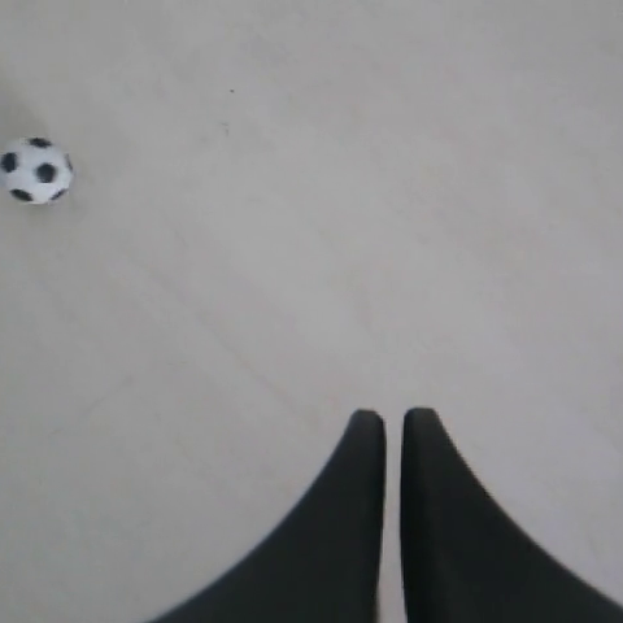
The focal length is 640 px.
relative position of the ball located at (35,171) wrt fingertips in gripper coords left by 0.202m, up by 0.003m and forward by 0.267m
